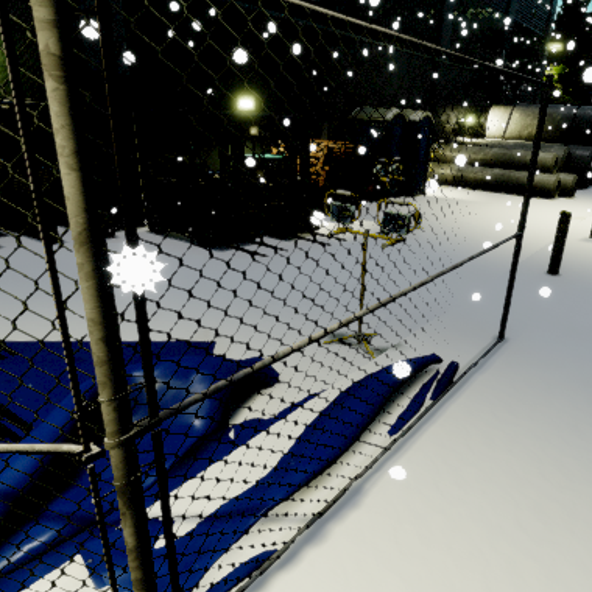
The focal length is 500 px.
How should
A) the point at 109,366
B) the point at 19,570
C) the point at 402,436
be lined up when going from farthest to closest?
the point at 402,436
the point at 19,570
the point at 109,366

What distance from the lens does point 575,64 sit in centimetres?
4731

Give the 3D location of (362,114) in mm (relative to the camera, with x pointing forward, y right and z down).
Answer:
(17019, 2327, -6017)

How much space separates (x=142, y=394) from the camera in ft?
15.0

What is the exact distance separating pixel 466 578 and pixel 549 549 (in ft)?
2.14

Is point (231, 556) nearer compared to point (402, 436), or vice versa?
point (231, 556)

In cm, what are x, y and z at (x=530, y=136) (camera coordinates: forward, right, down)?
(2469, 1204, -809)

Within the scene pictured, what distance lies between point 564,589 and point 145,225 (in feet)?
38.2

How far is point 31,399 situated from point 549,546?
15.4 feet

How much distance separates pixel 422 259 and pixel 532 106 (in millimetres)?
19237

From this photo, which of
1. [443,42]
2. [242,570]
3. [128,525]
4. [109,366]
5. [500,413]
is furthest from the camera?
[443,42]

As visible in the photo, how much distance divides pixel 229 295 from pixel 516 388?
4672 millimetres

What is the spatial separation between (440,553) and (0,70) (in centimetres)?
1476

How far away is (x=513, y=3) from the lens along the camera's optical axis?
26.7 meters

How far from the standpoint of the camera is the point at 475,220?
14701 mm

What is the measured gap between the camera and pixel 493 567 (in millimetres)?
2885

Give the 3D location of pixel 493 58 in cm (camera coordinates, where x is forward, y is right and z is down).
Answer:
(2674, 1078, -1277)

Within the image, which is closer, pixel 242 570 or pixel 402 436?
pixel 242 570

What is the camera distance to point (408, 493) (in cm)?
355

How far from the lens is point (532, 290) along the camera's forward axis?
8077 mm

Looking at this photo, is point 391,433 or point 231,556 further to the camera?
point 391,433

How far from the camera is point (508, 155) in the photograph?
20594 millimetres

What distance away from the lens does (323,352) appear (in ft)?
20.1
